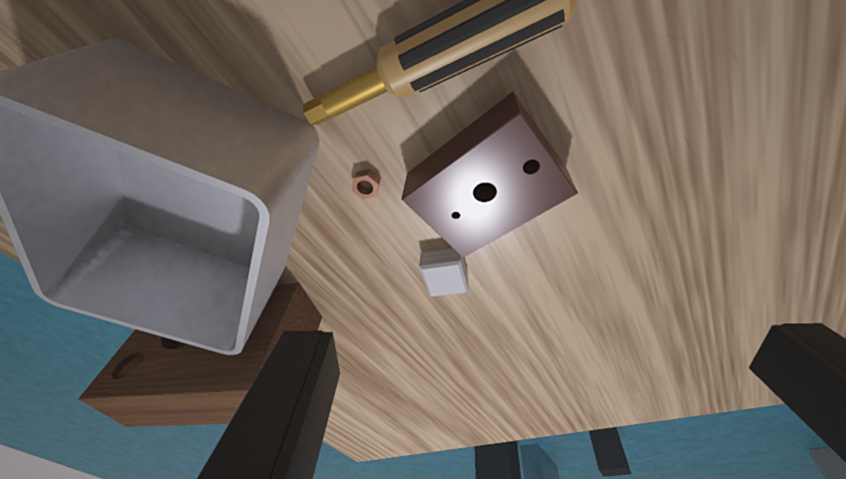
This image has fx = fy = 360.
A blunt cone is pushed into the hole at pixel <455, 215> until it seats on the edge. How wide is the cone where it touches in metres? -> 0.004 m.
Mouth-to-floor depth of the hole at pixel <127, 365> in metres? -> 0.004 m.
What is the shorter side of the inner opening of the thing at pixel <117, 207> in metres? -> 0.089 m.
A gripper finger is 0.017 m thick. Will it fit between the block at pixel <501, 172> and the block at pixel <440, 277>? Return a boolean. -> False
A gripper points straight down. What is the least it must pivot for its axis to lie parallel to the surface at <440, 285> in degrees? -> 90 deg.
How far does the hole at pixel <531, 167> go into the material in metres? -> 0.009 m.
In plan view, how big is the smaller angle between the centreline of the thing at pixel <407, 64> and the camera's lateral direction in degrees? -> 25 deg.
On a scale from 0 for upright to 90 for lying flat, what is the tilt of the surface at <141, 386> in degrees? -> 0 deg.
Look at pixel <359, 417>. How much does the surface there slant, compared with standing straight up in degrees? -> 90 deg.
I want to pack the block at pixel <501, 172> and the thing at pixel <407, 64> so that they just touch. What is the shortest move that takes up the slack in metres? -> 0.018 m.
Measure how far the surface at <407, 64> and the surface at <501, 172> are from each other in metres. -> 0.055 m.
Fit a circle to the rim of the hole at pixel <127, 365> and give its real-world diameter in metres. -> 0.018 m.
